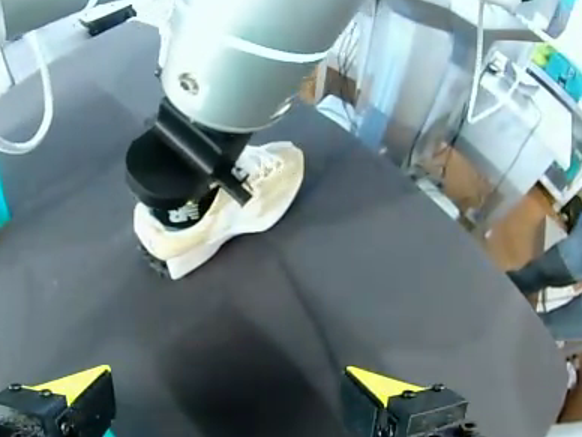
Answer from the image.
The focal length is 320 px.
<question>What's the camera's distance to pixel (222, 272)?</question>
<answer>About 442 mm</answer>
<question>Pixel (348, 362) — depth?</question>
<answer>About 392 mm</answer>
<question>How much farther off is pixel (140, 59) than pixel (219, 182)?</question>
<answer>About 454 mm</answer>
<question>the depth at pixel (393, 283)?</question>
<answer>About 461 mm</answer>
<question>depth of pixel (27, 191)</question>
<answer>About 487 mm</answer>
